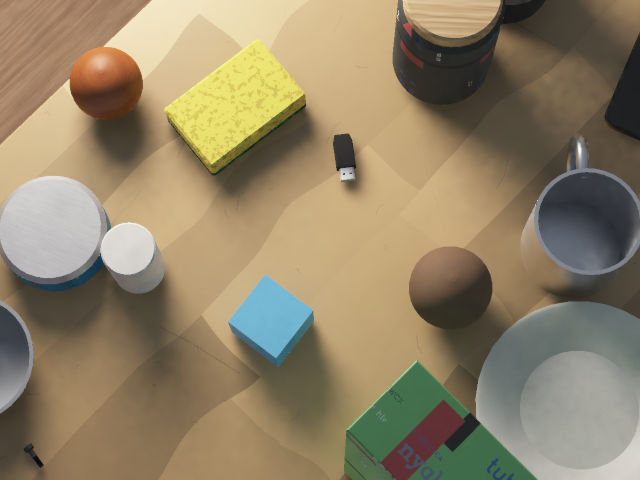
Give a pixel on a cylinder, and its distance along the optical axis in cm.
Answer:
(133, 257), 113.7 cm

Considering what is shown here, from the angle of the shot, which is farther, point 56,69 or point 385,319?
point 56,69

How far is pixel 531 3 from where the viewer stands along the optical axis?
121.6cm

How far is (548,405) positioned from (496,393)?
0.138 ft

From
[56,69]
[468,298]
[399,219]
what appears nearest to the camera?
[468,298]

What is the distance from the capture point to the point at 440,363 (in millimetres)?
1184

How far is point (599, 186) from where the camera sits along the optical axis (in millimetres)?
1156

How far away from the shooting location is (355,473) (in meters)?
1.091

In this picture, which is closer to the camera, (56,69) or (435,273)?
(435,273)

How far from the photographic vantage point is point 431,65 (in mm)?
1143

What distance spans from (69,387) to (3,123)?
0.827m

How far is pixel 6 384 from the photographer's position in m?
1.178

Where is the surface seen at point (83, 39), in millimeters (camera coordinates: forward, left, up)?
(1965, 300, 254)

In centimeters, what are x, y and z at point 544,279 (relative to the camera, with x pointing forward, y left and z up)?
(117.0, -16.9, -3.0)

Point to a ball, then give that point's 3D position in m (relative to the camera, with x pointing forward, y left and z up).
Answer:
(450,287), at (1.134, -0.095, -0.035)

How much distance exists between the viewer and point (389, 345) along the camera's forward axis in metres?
1.187

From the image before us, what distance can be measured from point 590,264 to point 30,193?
0.433 metres

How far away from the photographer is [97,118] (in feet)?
3.958

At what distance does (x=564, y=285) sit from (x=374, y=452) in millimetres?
318
